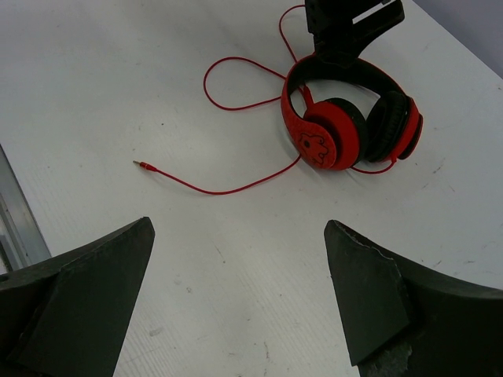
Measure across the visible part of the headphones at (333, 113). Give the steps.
Physical span ≈ 16.6 cm
Opposite edges: (281, 109), (422, 121)
Span in the image = √((422 − 281)² + (121 − 109)²) = 142 px
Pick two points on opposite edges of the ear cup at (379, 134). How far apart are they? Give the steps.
Physical span ≈ 8.3 cm
Opposite edges: (367, 159), (400, 93)
Span in the image = √((400 − 367)² + (159 − 93)²) = 74 px
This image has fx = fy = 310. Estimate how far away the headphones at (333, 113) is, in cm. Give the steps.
Depth = focal length × physical span / span in the image = 310 × 16.6 / 142 = 36.2 cm
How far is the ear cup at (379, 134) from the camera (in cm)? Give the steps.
Depth = focal length × physical span / span in the image = 310 × 8.3 / 74 = 34.8 cm
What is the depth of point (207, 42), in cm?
47.4
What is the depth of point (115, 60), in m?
0.445
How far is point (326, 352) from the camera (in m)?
0.321
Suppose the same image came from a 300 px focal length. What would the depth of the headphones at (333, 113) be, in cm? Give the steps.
Depth = focal length × physical span / span in the image = 300 × 16.6 / 142 = 35.1 cm
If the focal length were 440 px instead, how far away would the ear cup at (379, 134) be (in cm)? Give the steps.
Depth = focal length × physical span / span in the image = 440 × 8.3 / 74 = 49.4 cm
